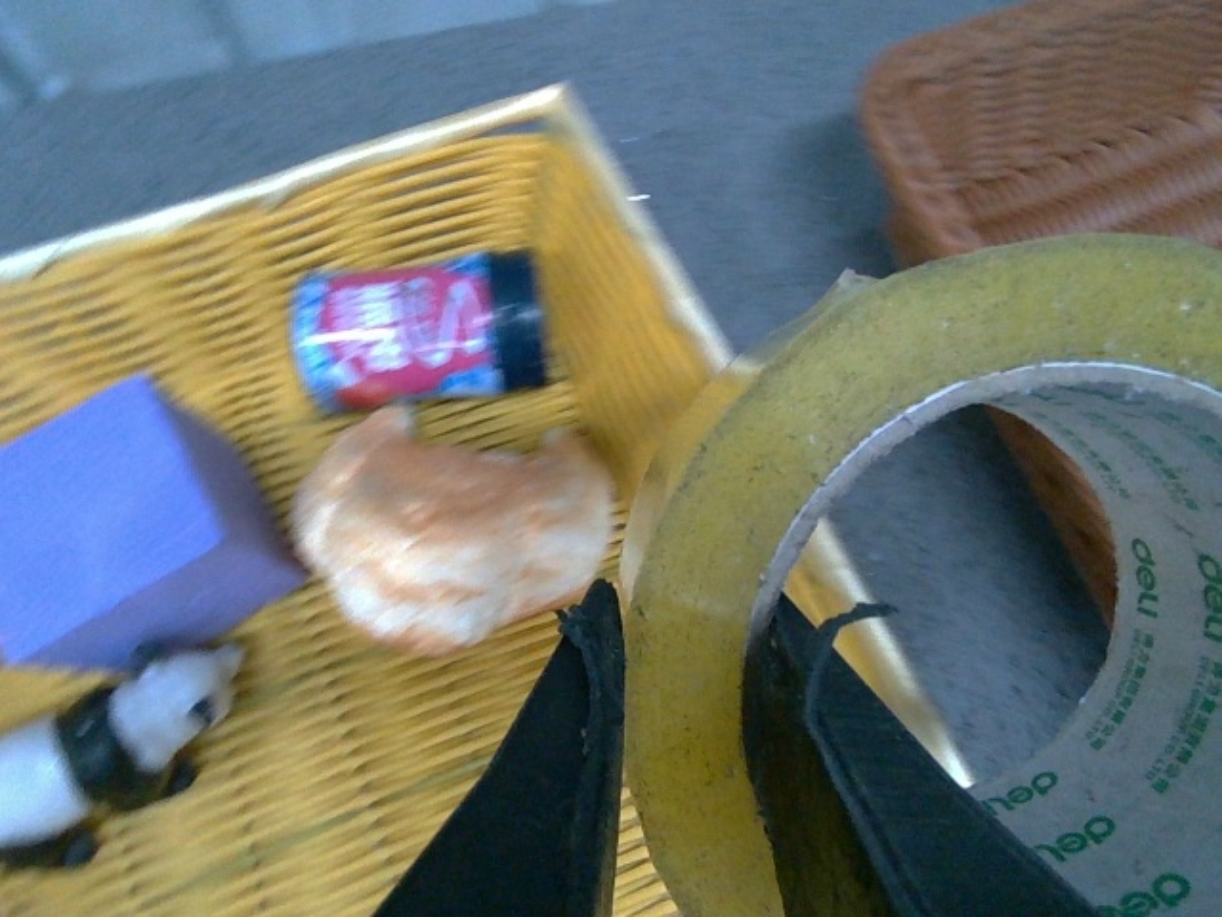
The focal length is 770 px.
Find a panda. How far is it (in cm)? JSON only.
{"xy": [107, 749], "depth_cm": 19.4}
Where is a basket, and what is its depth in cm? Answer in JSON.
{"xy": [1037, 119], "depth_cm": 30.8}
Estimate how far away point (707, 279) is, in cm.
30.9
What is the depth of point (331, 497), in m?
0.22
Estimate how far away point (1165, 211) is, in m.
0.32
